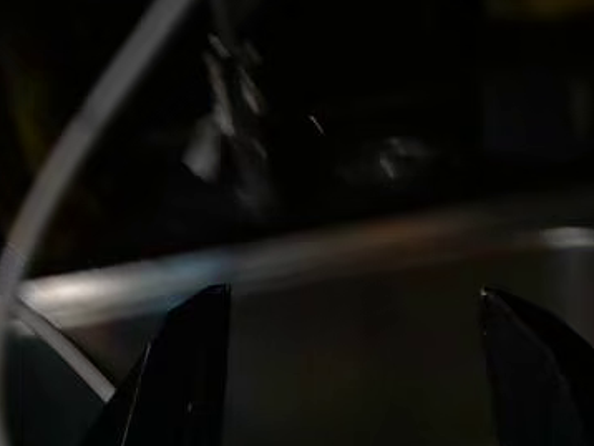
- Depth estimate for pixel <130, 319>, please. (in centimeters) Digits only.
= 44.3
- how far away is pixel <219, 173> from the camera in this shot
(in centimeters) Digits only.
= 48.3
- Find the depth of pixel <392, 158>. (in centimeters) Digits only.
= 50.8
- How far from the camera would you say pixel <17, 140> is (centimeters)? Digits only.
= 44.5
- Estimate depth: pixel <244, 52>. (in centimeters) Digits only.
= 48.0
